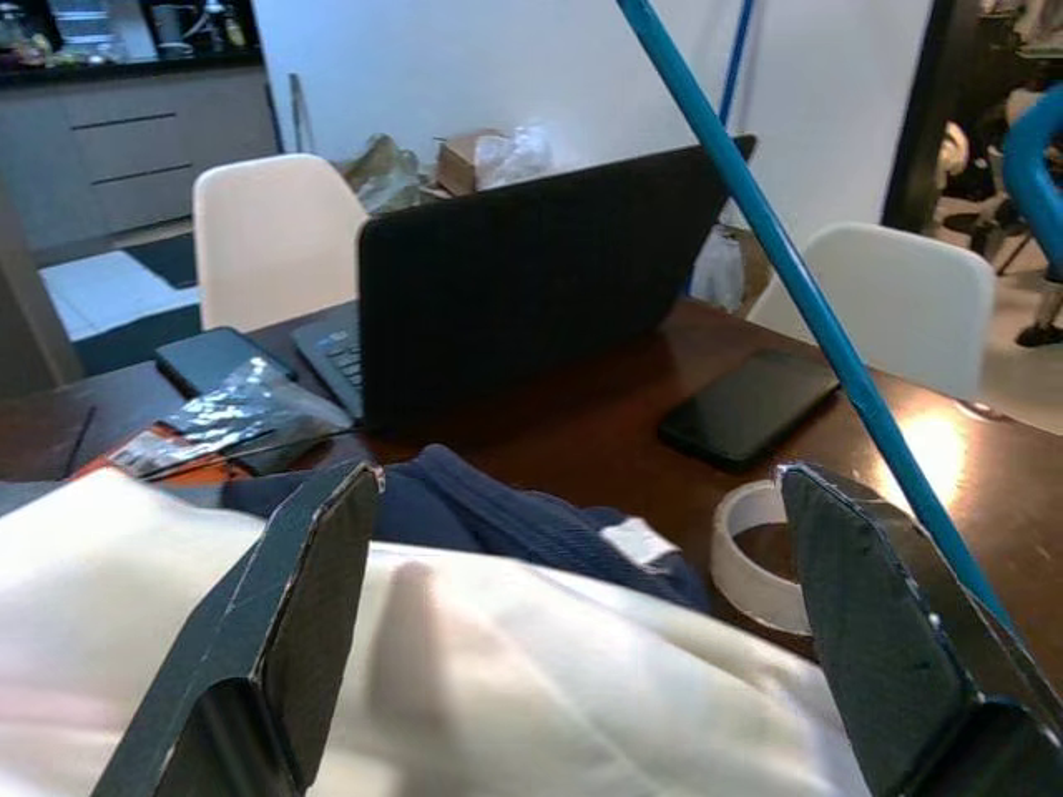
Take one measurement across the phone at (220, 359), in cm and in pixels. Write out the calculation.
Real size ≈ 8.6 cm
Opposite edges: (160, 369), (267, 352)
Size in pixels = √((267 − 160)² + (369 − 352)²) = 108 px
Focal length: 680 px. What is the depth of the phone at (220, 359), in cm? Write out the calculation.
Depth = focal length × real size / size in pixels = 680 × 8.6 / 108 = 54.1 cm
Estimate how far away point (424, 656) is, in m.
0.11
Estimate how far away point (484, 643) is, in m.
0.11
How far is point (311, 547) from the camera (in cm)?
8.1
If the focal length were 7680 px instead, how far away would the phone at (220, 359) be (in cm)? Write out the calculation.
Depth = focal length × real size / size in pixels = 7680 × 8.6 / 108 = 611.6 cm
